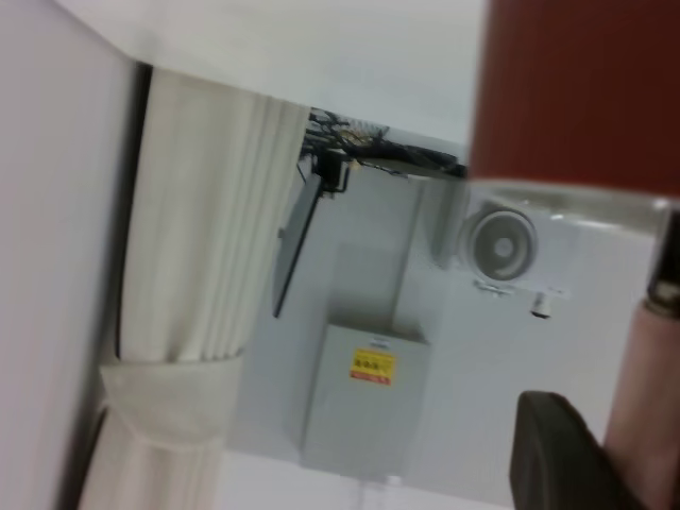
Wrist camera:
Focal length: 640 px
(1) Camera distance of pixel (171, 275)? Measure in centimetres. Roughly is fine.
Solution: About 77 cm
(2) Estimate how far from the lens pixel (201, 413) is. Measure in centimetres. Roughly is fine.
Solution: About 82 cm
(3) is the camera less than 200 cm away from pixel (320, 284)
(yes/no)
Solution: No
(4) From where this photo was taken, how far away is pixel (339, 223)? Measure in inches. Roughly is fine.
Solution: About 135 in
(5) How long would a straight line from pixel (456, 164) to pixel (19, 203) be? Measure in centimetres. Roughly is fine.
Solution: About 131 cm
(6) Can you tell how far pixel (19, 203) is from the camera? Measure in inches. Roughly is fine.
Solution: About 22 in
